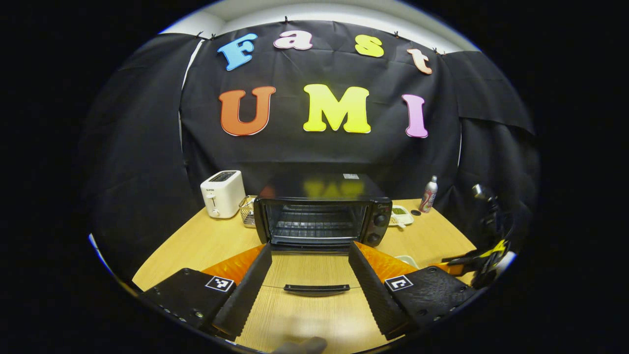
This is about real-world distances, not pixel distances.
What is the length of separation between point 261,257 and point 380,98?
0.864 meters

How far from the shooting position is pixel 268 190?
1.197ft

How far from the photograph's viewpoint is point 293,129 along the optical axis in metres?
0.695

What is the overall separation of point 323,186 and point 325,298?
0.308 meters

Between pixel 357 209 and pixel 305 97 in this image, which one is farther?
pixel 305 97

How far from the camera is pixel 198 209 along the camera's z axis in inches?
29.46

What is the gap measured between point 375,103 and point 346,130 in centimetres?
23.3

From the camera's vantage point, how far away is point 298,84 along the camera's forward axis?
0.634m

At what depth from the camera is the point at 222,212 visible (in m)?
0.485

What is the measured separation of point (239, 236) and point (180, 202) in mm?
523

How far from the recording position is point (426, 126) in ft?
2.158

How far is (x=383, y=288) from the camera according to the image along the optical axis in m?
0.063

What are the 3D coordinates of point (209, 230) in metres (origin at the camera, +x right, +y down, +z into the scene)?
(-0.356, 0.193, 0.427)

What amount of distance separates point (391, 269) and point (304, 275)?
29.5 cm

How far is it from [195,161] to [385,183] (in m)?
1.029

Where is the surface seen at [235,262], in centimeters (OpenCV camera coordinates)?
(-6.1, 7.2, 9.5)

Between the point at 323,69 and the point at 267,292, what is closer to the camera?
the point at 267,292

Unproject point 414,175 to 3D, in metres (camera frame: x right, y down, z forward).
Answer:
(0.563, -0.031, 0.743)

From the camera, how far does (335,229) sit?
41.8 cm

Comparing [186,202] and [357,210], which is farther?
[186,202]

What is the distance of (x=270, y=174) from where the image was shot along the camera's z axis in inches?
29.00

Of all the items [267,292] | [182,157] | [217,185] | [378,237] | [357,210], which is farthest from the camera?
[182,157]

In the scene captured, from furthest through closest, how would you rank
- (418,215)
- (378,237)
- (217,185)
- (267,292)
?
1. (418,215)
2. (217,185)
3. (378,237)
4. (267,292)
